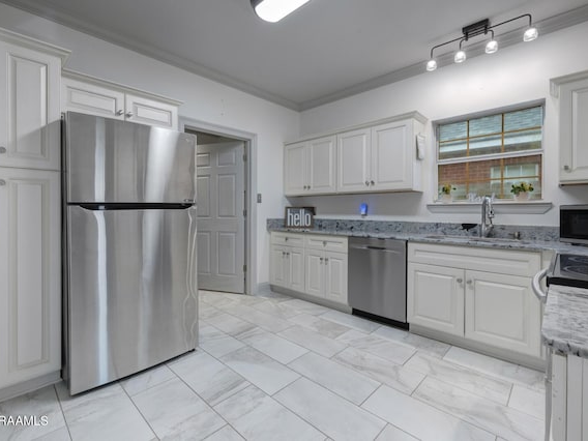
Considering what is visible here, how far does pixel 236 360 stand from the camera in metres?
2.14

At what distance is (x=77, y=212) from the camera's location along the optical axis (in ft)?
5.59

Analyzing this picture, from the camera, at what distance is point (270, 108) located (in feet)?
13.1

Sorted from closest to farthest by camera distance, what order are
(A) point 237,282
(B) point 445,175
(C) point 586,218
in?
(C) point 586,218, (B) point 445,175, (A) point 237,282

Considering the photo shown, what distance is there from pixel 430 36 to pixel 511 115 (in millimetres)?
1068

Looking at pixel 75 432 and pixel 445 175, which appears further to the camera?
pixel 445 175

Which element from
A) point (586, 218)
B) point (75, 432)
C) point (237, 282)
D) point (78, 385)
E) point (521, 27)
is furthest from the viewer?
point (237, 282)

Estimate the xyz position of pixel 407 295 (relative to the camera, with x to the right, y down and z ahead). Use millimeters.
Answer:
(1029, 684, 2674)

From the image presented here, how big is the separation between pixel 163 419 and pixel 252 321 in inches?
54.3

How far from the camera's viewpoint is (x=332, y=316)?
10.1 feet

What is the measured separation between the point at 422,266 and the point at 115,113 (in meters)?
2.79

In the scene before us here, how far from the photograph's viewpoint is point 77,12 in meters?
2.29

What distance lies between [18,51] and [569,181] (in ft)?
12.2

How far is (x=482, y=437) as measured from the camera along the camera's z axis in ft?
4.78

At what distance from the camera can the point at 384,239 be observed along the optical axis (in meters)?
2.80

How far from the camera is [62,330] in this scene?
5.94 feet

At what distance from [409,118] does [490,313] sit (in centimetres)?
192

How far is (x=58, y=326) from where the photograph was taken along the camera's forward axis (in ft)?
5.83

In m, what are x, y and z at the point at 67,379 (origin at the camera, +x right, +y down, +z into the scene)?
(-1.41, 0.99, 1.78)

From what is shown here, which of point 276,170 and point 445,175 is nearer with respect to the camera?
point 445,175

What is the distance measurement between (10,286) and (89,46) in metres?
2.06

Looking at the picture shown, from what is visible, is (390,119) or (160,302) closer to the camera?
(160,302)

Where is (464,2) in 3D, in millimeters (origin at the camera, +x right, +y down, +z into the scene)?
(1288, -1652, 2237)
